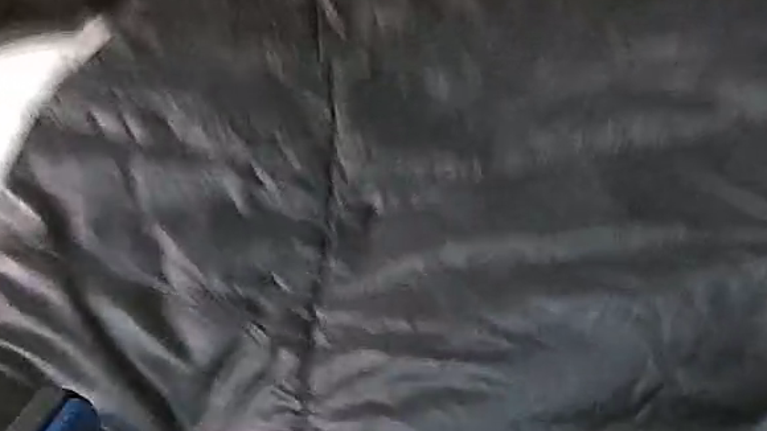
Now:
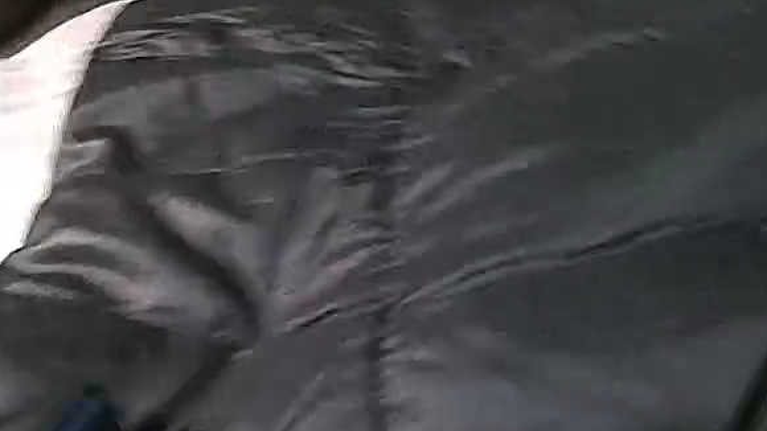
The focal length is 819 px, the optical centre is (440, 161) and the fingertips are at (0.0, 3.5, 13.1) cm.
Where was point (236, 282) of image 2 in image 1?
[166, 407]
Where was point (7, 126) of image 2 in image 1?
out of view
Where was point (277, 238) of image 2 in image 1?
[206, 379]
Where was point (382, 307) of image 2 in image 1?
out of view
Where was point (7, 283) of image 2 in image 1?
out of view
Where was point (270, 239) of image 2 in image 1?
[200, 378]
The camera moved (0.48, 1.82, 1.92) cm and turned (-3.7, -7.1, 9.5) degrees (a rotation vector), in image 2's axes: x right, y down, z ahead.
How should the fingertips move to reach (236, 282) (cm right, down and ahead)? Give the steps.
Match in image 1: (166, 407)
Lens distortion: too large to triangulate
Depth by eye ≈ 13.8 cm
Right of the camera ≈ -3.6 cm
Down from the camera ≈ 2.1 cm
Offset = (right, down, depth) − fingertips = (-3.6, 2.1, 13.8) − (0.0, 3.5, 13.1) = (-3.6, -1.4, 0.7) cm
Would the fingertips close on that exact spot? maybe
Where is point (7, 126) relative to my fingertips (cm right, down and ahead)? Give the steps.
Match in image 1: out of view, so can't triangulate
Depth by eye ≈ 24.8 cm
Right of the camera ≈ -14.6 cm
Down from the camera ≈ -1.2 cm
Offset = (right, down, depth) − fingertips = (-14.6, -1.2, 24.8) − (0.0, 3.5, 13.1) = (-14.6, -4.7, 11.7) cm
Would the fingertips close on that exact spot? no
